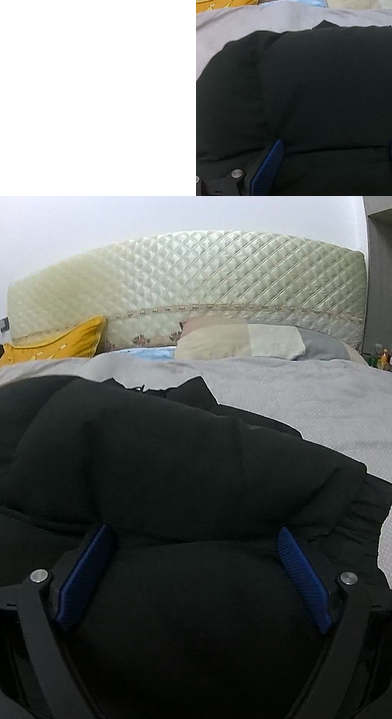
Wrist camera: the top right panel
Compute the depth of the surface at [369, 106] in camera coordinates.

About 9.6 cm.

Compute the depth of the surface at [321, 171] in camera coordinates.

About 9.5 cm.

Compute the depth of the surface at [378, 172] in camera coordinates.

About 8.3 cm.

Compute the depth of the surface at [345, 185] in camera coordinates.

About 8.3 cm.

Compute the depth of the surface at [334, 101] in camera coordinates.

About 10.2 cm.

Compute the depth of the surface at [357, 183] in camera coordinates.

About 8.1 cm.

